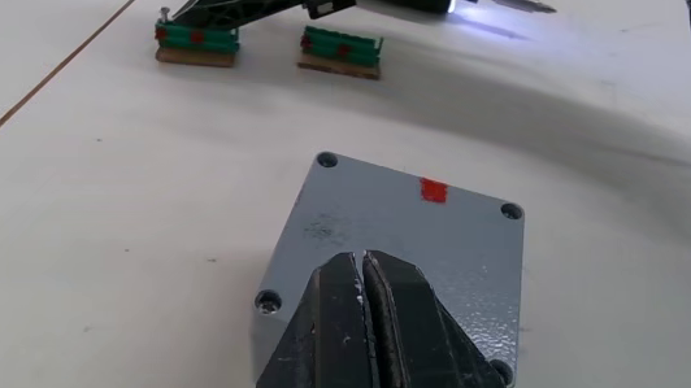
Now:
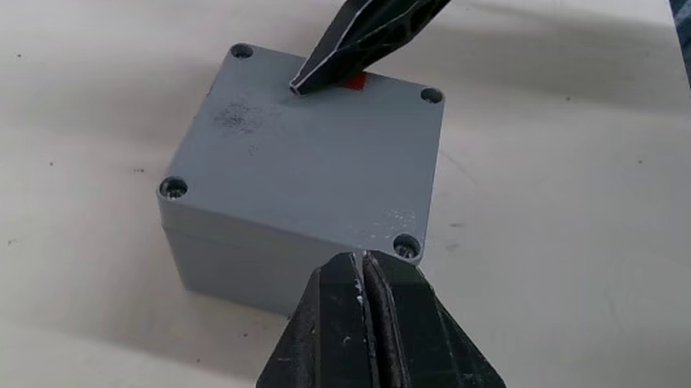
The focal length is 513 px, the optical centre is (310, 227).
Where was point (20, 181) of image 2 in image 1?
[99, 266]
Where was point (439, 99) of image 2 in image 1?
[520, 215]
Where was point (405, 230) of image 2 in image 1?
[497, 355]
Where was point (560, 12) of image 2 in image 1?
[613, 111]
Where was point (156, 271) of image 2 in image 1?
[229, 366]
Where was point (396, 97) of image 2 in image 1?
[477, 212]
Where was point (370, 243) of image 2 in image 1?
hidden
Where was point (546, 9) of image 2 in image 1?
[599, 108]
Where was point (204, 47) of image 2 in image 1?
[274, 138]
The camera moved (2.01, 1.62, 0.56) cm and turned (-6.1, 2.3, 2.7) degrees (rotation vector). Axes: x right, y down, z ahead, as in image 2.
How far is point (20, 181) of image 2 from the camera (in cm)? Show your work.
In image 1: (99, 266)
Lens distortion: small
Without the rotation = (99, 266) rotated by (6.1, -2.3, -2.7) degrees = (76, 222)
Disparity in x = 76 - 20 = 56 px
Pixels from centre = 76 - 310 = -234 px
Depth = (focal length × move right - pixels from centre × move ahead) / disparity = (513 × 2.01 - (-234) × 0.56) / 56 = (1031.13 - (-131.04)) / 56 = 1162.17 / 56 = 20.8 cm
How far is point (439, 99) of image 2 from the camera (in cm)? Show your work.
In image 1: (520, 215)
Lens distortion: small
Without the rotation = (520, 215) rotated by (6.1, -2.3, -2.7) degrees = (496, 151)
Disparity in x = 496 - 439 = 57 px
Pixels from centre = 496 - 310 = 186 px
Depth = (focal length × move right - pixels from centre × move ahead) / disparity = (513 × 2.01 - 186 × 0.56) / 57 = (1031.13 - 104.16) / 57 = 926.97 / 57 = 16.3 cm
